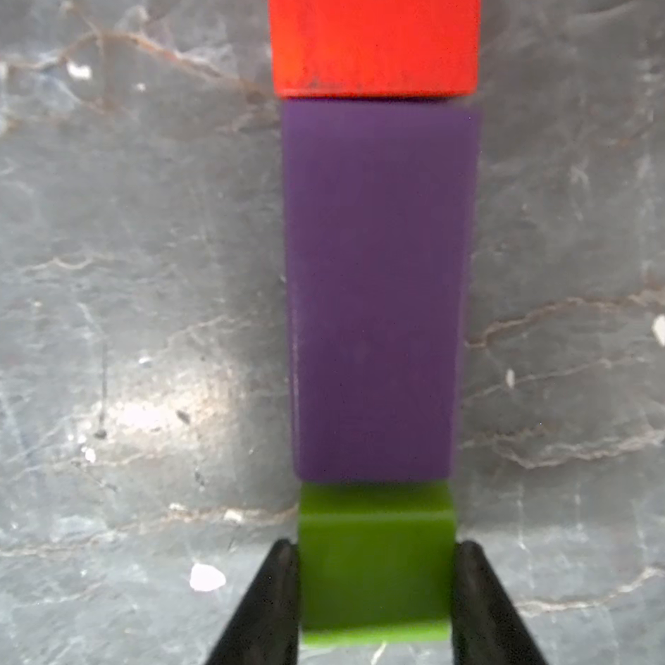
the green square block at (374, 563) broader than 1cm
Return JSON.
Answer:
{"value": true}
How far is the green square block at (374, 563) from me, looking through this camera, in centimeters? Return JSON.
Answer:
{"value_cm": 8.6}
